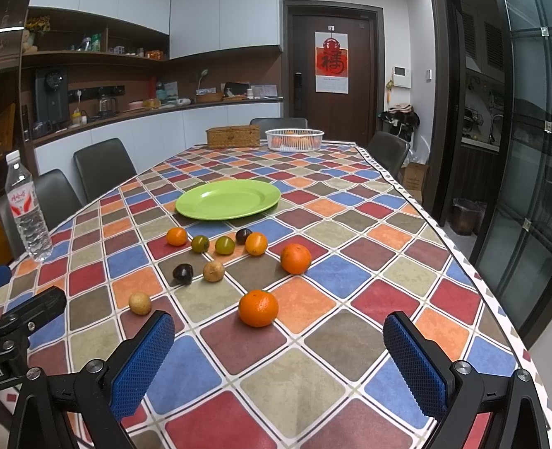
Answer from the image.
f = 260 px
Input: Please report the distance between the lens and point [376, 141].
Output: about 96 centimeters
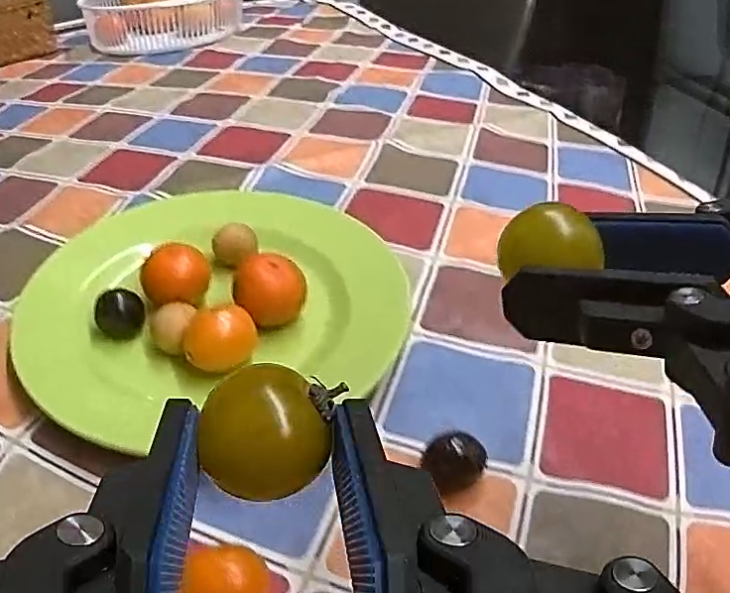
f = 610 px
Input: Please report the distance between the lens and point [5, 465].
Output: about 24 centimeters
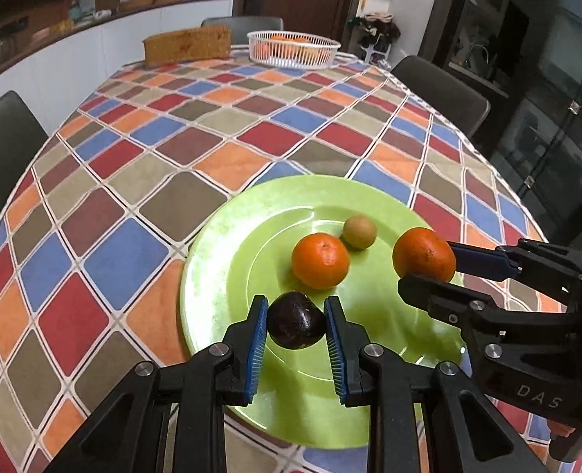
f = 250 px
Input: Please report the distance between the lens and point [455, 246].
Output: about 13 centimeters
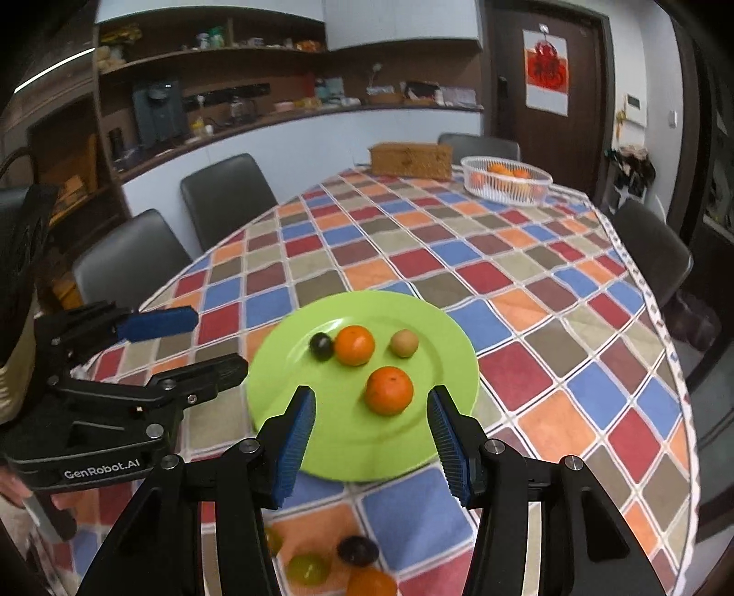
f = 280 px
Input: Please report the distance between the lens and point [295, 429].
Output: about 9 centimeters
